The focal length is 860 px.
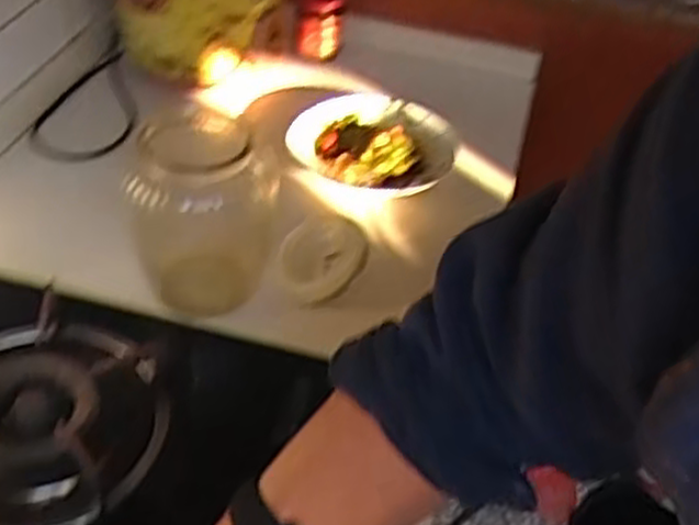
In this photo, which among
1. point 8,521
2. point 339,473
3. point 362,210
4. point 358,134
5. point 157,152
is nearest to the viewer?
point 339,473

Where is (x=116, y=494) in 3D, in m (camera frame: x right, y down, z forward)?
(-0.187, 0.186, 0.695)

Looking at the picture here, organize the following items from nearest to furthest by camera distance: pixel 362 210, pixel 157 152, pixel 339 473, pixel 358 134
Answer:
1. pixel 339 473
2. pixel 157 152
3. pixel 362 210
4. pixel 358 134

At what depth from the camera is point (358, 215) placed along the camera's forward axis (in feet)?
3.083

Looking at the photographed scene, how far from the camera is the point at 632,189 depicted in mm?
301

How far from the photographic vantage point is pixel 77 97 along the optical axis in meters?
1.105

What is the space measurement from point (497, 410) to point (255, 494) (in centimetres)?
15.8

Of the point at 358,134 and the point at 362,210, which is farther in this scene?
the point at 358,134

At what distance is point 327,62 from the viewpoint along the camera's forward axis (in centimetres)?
124.9

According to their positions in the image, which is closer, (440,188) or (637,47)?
(440,188)

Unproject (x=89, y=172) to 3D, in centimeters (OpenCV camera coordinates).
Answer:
(-31.1, -10.7, 103.7)

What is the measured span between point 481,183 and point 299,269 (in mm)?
305

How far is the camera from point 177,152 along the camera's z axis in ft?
2.586

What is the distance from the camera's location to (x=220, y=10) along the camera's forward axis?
108.3 cm

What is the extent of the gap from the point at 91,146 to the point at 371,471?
73.6 centimetres

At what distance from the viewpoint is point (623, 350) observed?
30.5 cm

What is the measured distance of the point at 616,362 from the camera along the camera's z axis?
308mm

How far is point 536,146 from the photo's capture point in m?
1.117

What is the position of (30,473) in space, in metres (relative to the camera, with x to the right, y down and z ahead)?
(-0.255, 0.169, 0.692)

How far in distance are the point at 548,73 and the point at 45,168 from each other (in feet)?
2.172

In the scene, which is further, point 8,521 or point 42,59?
point 42,59

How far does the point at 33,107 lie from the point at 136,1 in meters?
0.217

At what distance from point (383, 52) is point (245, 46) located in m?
0.214
